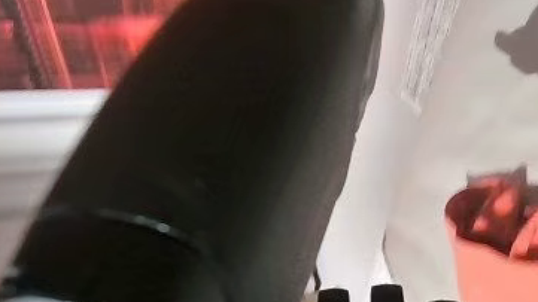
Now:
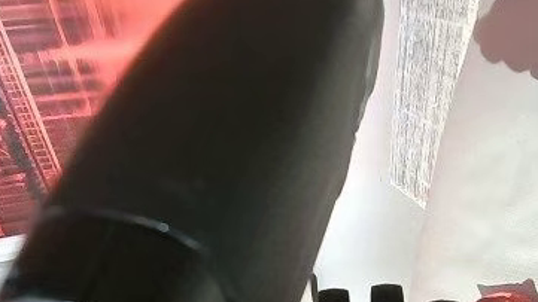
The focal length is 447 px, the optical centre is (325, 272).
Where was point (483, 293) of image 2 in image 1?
[470, 182]
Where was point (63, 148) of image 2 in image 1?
[56, 2]
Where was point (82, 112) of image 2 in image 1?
out of view
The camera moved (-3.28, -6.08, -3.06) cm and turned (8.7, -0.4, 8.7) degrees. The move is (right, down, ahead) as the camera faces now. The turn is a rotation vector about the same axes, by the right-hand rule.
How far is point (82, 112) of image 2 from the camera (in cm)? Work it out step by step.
Same point in image 1: out of view, so can't triangulate
Depth ≈ 141.7 cm
